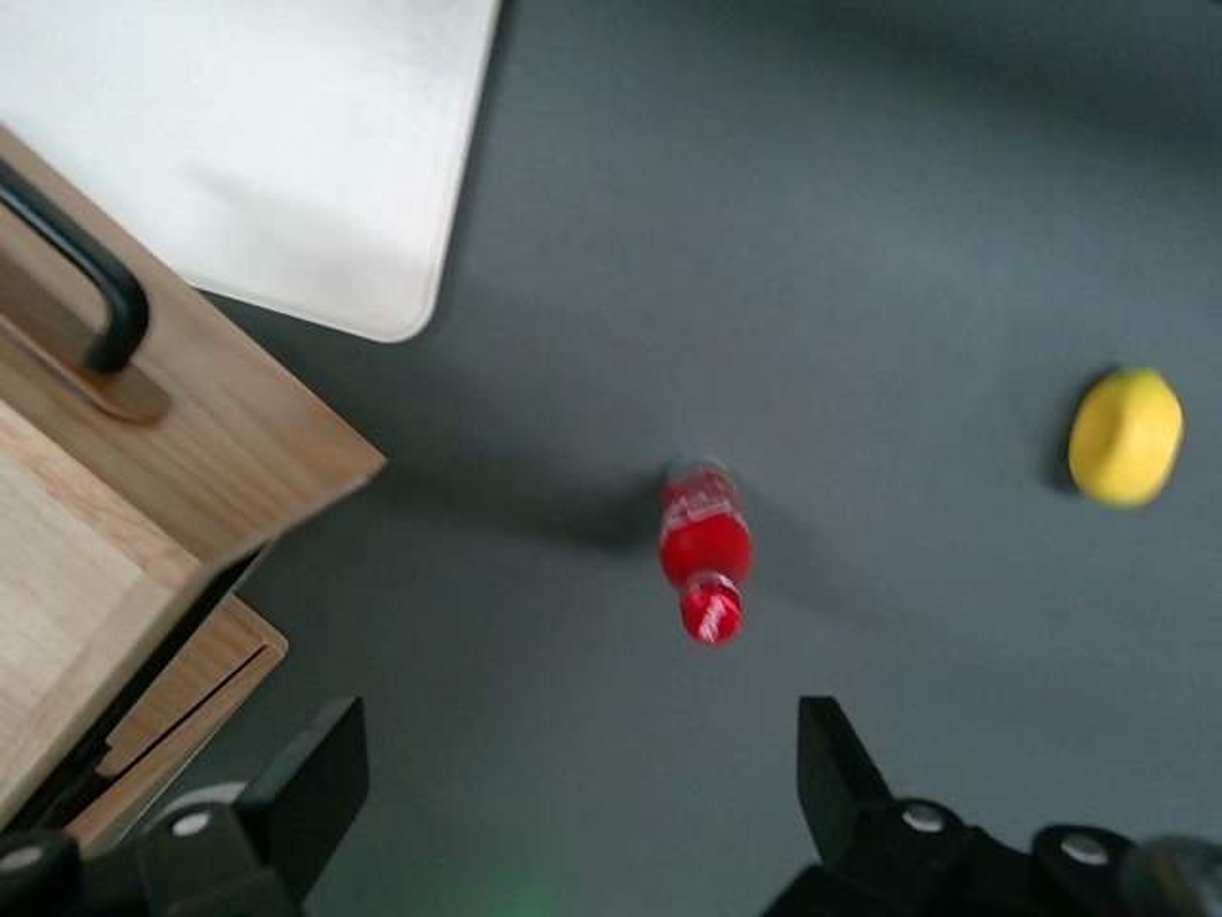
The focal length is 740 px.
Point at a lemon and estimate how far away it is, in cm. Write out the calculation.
Location: (1125, 436)
Edges: (1103, 505), (1148, 369)
Size in pixels = √((1148 − 1103)² + (505 − 369)²) = 143 px
Real size ≈ 8.9 cm
Distance from the camera = focal length × real size / size in pixels = 740 × 8.9 / 143 = 46.1 cm
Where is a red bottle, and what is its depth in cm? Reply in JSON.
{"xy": [703, 551], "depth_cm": 38.2}
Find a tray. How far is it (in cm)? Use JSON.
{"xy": [287, 142], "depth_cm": 47.9}
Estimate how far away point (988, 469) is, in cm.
50.4
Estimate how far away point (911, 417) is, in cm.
49.8
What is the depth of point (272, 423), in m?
0.312
